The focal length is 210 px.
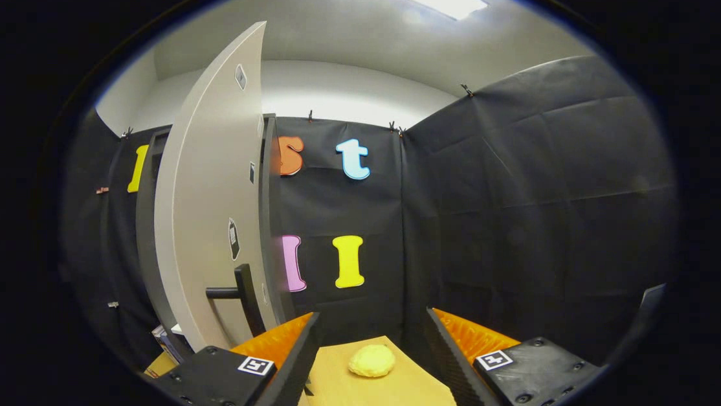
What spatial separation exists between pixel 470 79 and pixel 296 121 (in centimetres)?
175.2

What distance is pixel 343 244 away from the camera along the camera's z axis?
3.074 ft

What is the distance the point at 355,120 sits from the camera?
111.5cm

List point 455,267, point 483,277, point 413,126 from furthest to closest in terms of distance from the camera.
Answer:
1. point 413,126
2. point 455,267
3. point 483,277

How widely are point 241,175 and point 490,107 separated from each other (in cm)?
78.5

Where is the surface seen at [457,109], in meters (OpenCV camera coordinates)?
(0.395, -0.450, 0.719)

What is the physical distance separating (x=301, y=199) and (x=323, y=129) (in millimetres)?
432

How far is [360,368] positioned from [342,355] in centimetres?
20.1

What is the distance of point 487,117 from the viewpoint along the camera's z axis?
594mm

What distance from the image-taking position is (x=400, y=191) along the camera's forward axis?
107.4cm

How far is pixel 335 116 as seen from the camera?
1087 millimetres

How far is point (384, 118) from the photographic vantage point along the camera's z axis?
1.203 m

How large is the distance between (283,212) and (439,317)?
0.848 metres

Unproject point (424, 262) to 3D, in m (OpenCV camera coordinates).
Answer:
(0.294, 0.305, 0.880)

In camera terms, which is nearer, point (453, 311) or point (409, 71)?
point (453, 311)

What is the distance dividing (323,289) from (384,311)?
0.358 m

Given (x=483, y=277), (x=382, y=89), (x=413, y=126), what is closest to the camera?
(x=483, y=277)

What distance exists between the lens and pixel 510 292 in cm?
47.1

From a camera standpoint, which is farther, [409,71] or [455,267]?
[409,71]

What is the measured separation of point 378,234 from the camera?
0.995 metres

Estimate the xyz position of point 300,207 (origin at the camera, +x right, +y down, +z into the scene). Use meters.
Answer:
(-0.265, 0.020, 0.892)

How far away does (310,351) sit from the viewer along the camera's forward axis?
0.092 m

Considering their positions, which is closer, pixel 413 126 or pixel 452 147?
pixel 452 147
